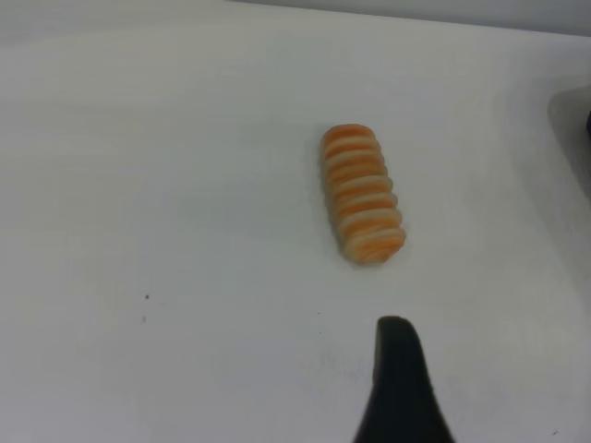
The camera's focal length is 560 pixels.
Going straight from the bread at pixel x=362, y=192 to pixel x=47, y=279 covers 29.1cm.
From the lens, pixel x=271, y=101 is about 61.1cm away.
The distance between the camera and pixel x=63, y=102 comes out to 58.4cm.
The z-distance from the camera to the bread at pixel x=362, y=192 is 52.5cm.
